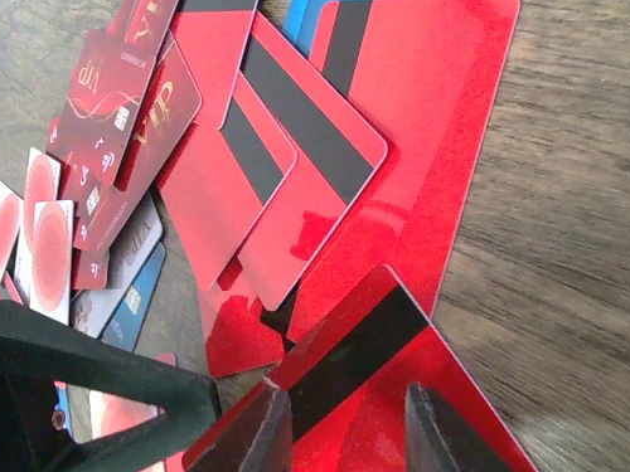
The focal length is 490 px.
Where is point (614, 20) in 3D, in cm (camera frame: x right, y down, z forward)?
(5.0, -3.6, 8.0)

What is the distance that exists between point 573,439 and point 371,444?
0.140 ft

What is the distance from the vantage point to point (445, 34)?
102mm

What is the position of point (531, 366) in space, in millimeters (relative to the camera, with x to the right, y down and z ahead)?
(38, 23, 85)

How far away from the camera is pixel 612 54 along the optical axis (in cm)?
8.0

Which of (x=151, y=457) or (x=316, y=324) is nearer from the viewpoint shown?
(x=316, y=324)

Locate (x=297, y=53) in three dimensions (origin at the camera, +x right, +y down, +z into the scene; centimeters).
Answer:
(-0.4, -4.9, 13.3)

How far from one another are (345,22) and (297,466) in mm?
111

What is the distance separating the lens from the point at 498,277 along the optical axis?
9.1cm

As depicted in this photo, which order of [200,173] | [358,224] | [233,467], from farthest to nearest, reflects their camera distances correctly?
[200,173] > [358,224] > [233,467]

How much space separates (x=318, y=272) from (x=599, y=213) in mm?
64

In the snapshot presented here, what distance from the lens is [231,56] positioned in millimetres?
154

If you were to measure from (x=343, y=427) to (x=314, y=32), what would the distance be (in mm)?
100

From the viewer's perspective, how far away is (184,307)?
16.6 cm

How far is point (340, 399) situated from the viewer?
112mm

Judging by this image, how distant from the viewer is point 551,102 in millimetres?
86

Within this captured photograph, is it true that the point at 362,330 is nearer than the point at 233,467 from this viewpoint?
No

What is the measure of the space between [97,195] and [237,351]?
10.5 cm

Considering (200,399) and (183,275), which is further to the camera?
(183,275)

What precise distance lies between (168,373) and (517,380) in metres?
0.091

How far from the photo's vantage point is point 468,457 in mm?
64

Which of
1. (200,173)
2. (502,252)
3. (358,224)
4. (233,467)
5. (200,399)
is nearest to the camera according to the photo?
(233,467)

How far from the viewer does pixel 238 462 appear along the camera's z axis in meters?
0.065
